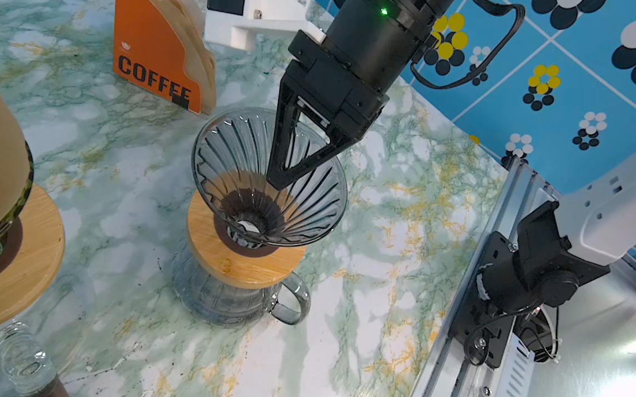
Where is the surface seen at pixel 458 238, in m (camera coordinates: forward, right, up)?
(0.550, 0.204, -0.056)

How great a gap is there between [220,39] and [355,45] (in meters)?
0.098

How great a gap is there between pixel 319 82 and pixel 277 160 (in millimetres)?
75

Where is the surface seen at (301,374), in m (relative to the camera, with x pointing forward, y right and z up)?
(0.359, -0.017, -0.163)

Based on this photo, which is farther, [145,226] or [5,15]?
[5,15]

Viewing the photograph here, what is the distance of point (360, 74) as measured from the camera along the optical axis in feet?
0.789

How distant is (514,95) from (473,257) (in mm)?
313

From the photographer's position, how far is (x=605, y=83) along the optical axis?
609 millimetres

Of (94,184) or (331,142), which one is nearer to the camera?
(331,142)

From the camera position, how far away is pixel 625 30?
1.864 feet

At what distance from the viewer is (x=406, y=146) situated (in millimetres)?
615

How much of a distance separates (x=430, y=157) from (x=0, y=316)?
22.63 inches

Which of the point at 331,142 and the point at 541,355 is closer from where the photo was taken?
the point at 331,142

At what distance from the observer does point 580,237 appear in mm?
378

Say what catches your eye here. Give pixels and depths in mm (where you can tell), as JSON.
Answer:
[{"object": "orange holder", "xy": [146, 43], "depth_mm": 417}, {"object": "glass dripper", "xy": [226, 152]}, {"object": "stacked coffee filters", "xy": [181, 3], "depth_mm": 441}]

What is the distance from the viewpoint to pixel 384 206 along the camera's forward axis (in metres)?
0.525

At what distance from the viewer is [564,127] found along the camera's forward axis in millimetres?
668

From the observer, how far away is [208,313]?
1.058ft
